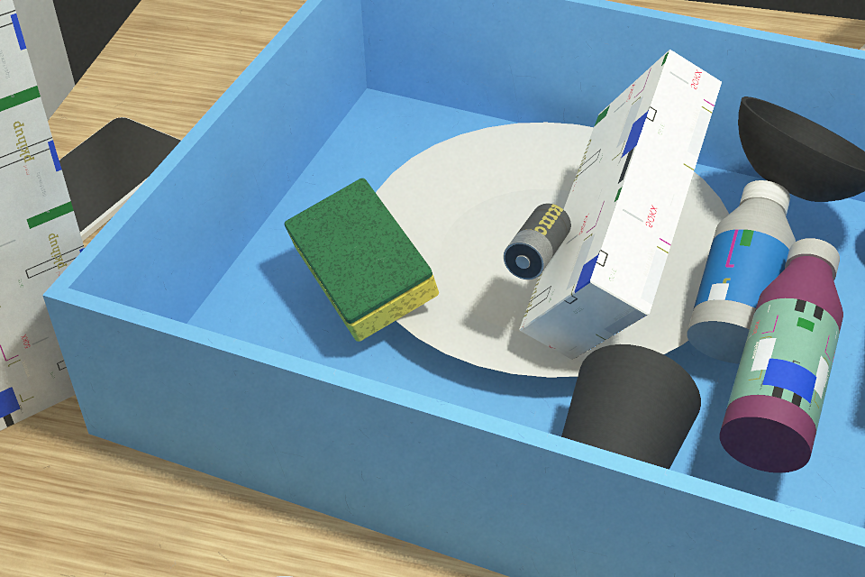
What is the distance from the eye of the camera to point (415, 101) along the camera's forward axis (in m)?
1.014

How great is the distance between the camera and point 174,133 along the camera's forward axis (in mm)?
995

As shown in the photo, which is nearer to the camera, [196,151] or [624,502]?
[624,502]

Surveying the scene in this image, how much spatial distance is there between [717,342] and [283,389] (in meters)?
0.275

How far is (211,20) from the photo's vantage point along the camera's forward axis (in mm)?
1112

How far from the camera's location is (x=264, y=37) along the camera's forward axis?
3.579ft

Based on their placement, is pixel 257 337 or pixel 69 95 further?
pixel 69 95

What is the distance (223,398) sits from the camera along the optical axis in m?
0.691

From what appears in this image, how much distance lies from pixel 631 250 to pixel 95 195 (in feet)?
1.381

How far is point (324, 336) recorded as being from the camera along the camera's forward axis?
0.828 m

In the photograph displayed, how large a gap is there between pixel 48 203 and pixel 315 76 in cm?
28.3

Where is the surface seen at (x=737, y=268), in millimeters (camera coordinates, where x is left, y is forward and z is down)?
(-185, 762, -12)

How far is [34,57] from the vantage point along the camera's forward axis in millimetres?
1295

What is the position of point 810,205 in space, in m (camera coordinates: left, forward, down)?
(-0.274, 0.912, -0.060)

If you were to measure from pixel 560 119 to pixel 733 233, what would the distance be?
0.767 feet

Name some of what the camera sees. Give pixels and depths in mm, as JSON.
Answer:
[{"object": "box", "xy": [623, 208], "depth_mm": 730}, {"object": "bottle", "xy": [741, 270], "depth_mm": 761}]

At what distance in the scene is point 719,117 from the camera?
914 millimetres

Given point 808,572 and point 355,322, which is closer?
point 808,572
